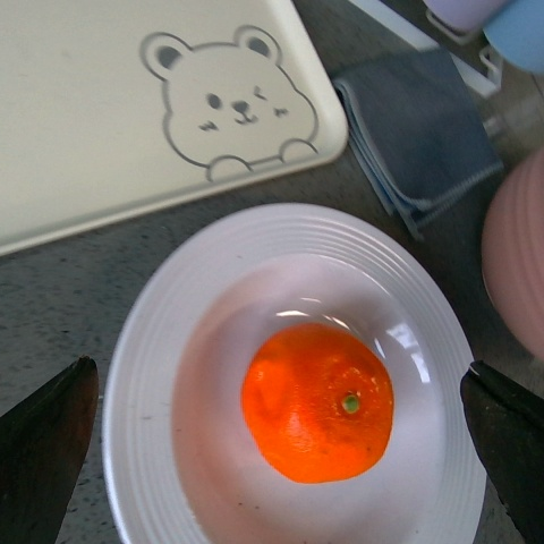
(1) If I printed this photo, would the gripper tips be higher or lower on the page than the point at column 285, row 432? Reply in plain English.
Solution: In the photo, the gripper tips appear higher than the point at column 285, row 432.
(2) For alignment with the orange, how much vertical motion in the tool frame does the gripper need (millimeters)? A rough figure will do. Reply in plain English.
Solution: According to the wrist camera, the orange sits relative to the claw's center line at 74 mm down.
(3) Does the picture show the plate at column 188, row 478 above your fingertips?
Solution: No.
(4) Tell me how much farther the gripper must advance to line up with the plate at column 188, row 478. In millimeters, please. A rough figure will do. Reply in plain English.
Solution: In the gripper's forward direction, the gap from the tips to the plate at column 188, row 478 measures 51 mm.
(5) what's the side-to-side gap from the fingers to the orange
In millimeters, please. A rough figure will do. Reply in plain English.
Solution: The off-center distance of the orange from the gripper centerline is 27 mm to the right.
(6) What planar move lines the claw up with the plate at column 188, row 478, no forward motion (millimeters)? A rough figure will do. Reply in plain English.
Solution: You point straight at the plate at column 188, row 478 after moving 29 mm to the left and 107 mm down.
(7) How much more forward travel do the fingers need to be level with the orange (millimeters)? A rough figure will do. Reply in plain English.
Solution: Along the tool axis, the orange sits beyond the tool tip by 68 mm.
